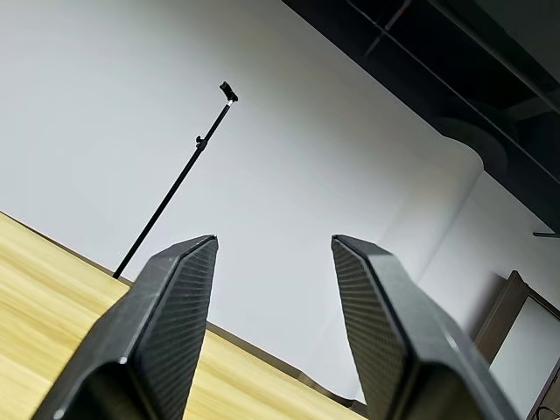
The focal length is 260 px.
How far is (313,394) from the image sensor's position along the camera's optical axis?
784 mm

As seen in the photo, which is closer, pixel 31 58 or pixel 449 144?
pixel 31 58

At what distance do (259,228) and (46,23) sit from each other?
1708 millimetres

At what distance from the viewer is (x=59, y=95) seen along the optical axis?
1.48 metres

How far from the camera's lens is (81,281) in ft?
2.09

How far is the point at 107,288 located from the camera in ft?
2.21

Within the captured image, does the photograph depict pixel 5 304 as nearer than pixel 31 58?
Yes

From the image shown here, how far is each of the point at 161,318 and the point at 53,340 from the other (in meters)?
0.53

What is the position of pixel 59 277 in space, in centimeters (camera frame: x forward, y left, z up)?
(59.9, 49.7, -11.9)

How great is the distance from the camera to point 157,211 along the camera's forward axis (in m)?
0.81

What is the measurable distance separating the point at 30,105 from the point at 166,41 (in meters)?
0.85

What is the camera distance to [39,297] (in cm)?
50.3

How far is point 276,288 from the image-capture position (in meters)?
1.71

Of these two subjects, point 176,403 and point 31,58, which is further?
point 31,58

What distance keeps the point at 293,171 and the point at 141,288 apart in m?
1.71

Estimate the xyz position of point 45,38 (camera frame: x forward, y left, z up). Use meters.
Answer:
(1.474, 1.329, 1.061)

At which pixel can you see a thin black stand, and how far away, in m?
[173, 190], 0.818 m

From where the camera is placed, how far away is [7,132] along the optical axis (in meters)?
1.42

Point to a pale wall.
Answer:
(289, 113)
